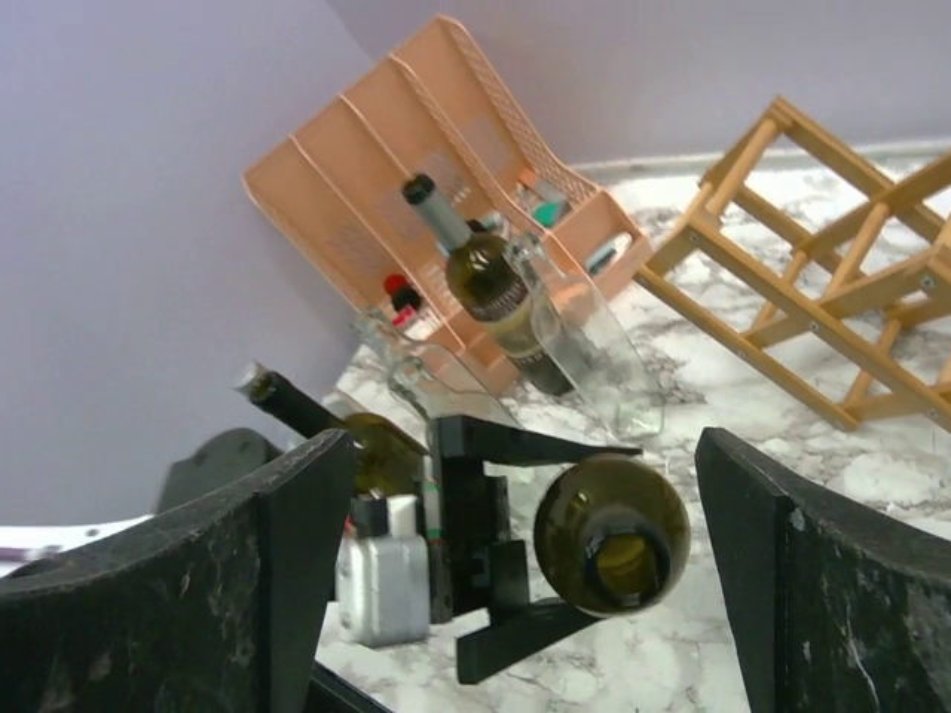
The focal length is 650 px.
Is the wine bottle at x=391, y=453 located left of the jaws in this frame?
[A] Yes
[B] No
A
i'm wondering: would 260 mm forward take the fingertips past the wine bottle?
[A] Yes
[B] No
A
